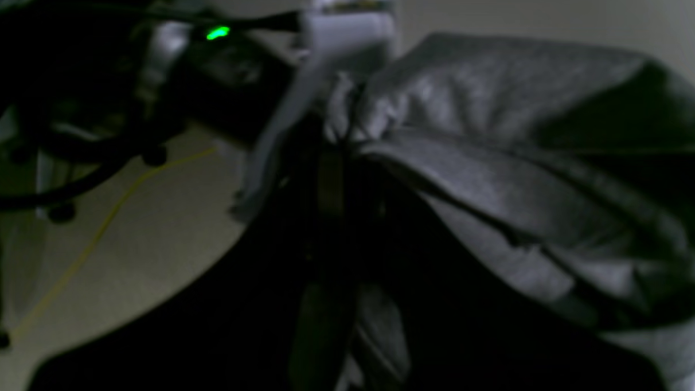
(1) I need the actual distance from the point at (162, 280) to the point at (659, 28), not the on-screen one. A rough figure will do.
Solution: Around 132 centimeters, point to point.
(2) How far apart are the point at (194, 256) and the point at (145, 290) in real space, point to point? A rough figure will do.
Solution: Best guess: 21 centimeters.
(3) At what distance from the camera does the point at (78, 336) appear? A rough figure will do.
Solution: Depth: 111 centimeters.
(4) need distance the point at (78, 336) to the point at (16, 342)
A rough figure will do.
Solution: Around 26 centimeters.
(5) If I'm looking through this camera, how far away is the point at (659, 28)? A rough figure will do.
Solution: The point at (659, 28) sits about 23 centimeters away.
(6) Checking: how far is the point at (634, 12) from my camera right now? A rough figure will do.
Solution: Somewhere near 24 centimeters.
